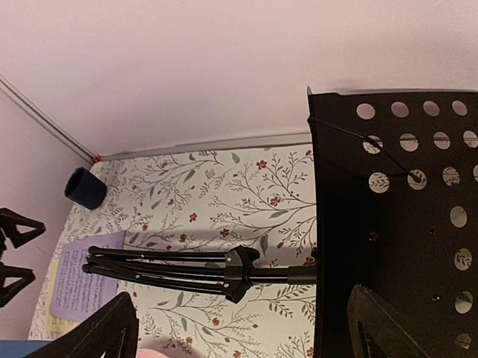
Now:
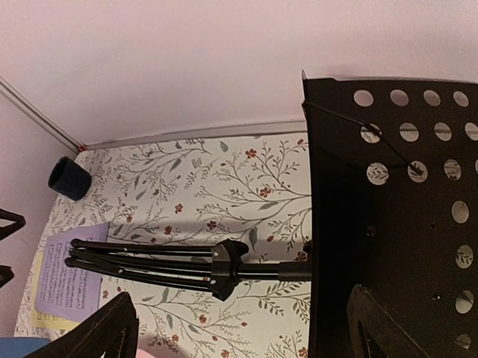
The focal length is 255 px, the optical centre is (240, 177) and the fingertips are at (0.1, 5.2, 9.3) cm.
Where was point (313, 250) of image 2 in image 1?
[318, 255]
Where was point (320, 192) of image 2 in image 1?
[324, 200]
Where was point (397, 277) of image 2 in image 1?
[399, 279]
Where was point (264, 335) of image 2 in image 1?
[274, 337]
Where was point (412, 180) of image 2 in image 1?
[412, 188]
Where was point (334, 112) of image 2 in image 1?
[337, 126]
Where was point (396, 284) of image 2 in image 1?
[398, 286]
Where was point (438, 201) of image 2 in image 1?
[437, 206]
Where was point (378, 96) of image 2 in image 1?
[379, 109]
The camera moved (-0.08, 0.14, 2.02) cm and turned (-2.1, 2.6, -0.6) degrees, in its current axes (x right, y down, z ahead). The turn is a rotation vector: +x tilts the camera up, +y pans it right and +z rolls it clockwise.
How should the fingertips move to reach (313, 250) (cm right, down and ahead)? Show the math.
Match in image 1: (318, 255)
Lens distortion: small
Without the rotation = (318, 255) rotated by (2.1, -2.6, 0.6) degrees = (304, 245)
Shift in x = 304 - 313 = -9 px, too small to triangulate
Depth by eye: about 19.6 cm
Right of the camera: about 6.0 cm
Down from the camera: about 6.0 cm
Offset = (right, down, depth) - fingertips = (6.0, 6.0, 19.6) - (0.1, 5.2, 9.3) = (5.9, 0.8, 10.3) cm
Would the fingertips close on that exact spot? no
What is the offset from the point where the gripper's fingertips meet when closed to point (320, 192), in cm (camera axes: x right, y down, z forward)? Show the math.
Match in image 1: (324, 200)
Lens distortion: small
Without the rotation = (324, 200) rotated by (2.1, -2.6, 0.6) degrees = (311, 191)
Shift in x = 311 - 320 = -9 px, too small to triangulate
Depth by eye: about 22.2 cm
Right of the camera: about 7.2 cm
Down from the camera: about 1.3 cm
Offset = (right, down, depth) - fingertips = (7.2, 1.3, 22.2) - (0.1, 5.2, 9.3) = (7.1, -3.9, 12.9) cm
Would the fingertips close on that exact spot? no
